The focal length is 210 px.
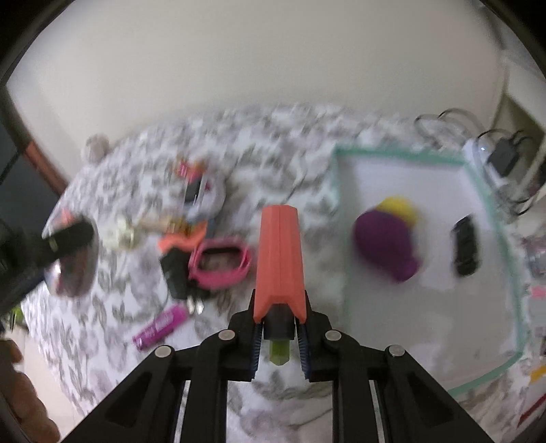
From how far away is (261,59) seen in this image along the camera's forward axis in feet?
1.062

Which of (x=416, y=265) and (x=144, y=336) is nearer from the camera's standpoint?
(x=416, y=265)

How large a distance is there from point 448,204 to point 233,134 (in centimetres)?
37.3

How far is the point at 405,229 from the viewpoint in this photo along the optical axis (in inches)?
5.82

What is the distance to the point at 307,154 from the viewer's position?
286mm

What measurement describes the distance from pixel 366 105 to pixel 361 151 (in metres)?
0.241

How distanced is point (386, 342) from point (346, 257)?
0.303ft

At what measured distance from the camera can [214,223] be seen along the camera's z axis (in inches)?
9.64

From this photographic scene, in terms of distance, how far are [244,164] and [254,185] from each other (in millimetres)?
54

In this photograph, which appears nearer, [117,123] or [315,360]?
[315,360]

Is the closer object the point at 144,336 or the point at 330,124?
the point at 144,336

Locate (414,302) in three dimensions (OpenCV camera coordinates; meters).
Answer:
(0.132, 0.059, 0.164)

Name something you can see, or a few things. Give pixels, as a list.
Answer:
- tray [491, 218]

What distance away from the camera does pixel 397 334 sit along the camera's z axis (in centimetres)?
15.3

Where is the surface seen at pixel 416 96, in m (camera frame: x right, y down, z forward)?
(0.313, -0.322, 0.308)

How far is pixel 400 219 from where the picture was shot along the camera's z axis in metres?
0.151

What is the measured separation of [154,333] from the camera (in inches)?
7.08

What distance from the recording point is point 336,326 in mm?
171
